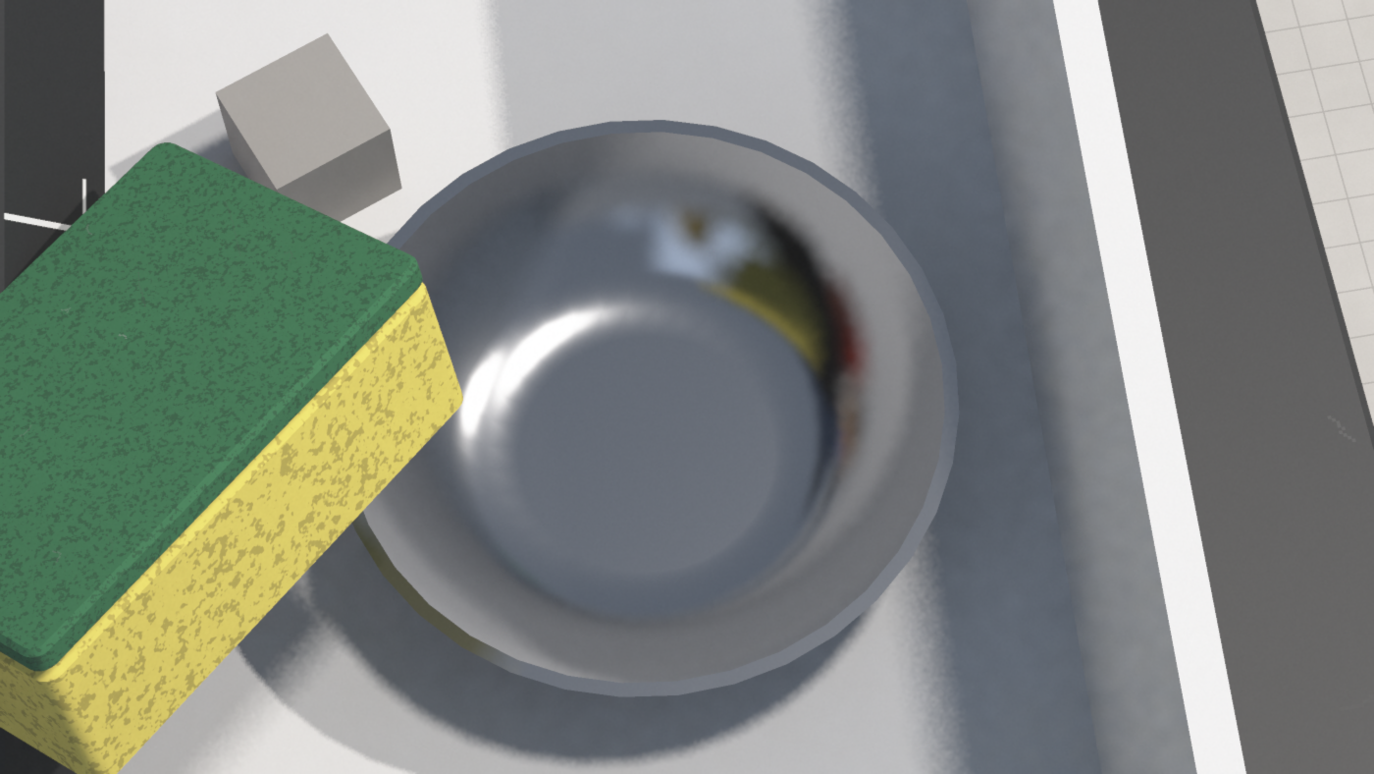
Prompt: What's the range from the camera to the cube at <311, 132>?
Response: 77.0 centimeters

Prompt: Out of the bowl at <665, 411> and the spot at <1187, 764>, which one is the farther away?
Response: The bowl at <665, 411>

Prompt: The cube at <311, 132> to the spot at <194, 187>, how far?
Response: 11.0 centimeters

